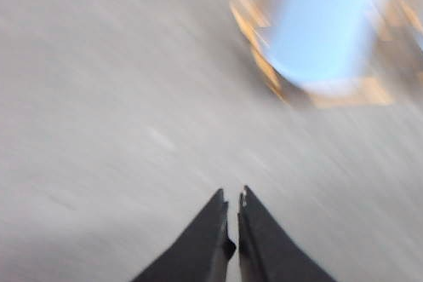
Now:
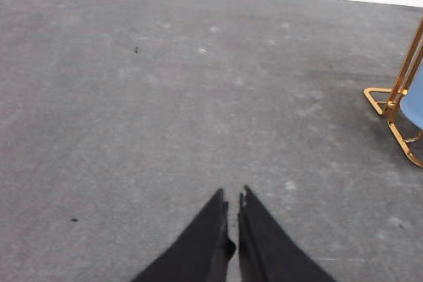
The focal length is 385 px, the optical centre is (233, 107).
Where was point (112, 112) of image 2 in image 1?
out of view
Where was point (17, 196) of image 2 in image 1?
out of view
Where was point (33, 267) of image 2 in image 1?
out of view
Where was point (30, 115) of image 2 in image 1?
out of view
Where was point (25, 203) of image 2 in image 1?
out of view
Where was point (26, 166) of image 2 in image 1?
out of view
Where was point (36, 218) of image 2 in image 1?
out of view
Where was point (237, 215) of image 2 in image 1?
on the gripper
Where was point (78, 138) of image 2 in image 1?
out of view
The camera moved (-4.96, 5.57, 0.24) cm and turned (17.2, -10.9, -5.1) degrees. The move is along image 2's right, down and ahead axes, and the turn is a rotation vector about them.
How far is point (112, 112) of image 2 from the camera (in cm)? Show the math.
In image 1: out of view, so can't triangulate
Estimated depth ≈ 34.5 cm
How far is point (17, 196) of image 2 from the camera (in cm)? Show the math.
In image 1: out of view, so can't triangulate
Estimated depth ≈ 25.7 cm
